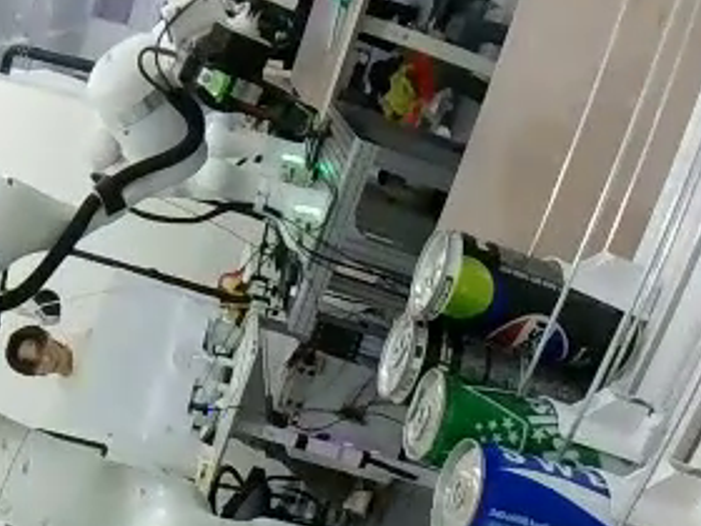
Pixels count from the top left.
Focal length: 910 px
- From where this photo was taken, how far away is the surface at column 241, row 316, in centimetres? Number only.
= 287.2
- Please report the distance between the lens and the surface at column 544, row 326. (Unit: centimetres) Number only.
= 53.6
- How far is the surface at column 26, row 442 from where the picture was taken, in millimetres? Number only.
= 888
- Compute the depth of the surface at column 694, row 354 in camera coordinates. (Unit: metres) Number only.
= 0.494
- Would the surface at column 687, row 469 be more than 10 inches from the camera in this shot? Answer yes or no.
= yes
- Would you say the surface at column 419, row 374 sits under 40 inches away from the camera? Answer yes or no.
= yes
